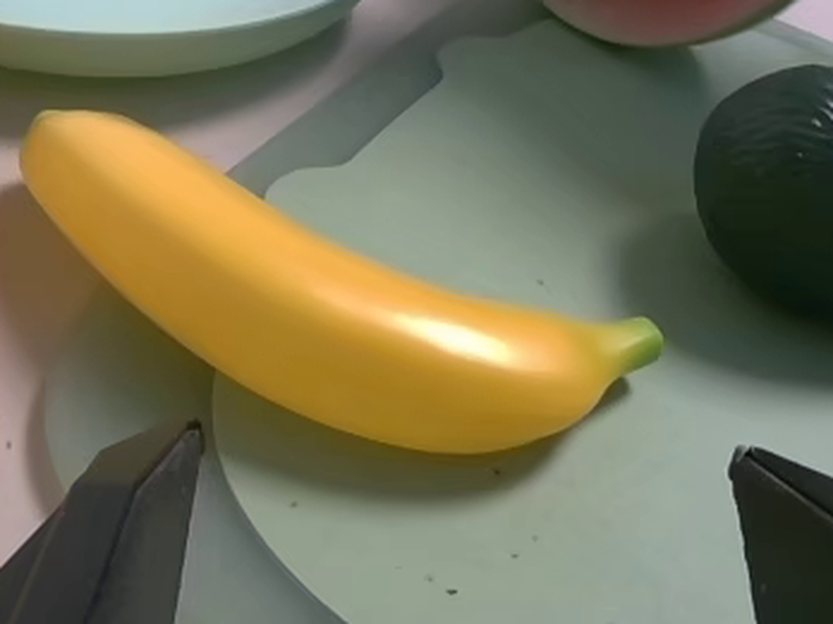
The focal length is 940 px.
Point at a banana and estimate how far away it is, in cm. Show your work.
Location: (345, 304)
Opposite edges: (37, 200), (589, 412)
Apparent size = √((589 − 37)² + (412 − 200)²) = 591 px
True size ≈ 12.7 cm
Distance = focal length × true size / apparent size = 940 × 12.7 / 591 = 20.2 cm
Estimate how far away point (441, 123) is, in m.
0.281
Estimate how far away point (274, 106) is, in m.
0.275
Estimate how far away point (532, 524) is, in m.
0.191
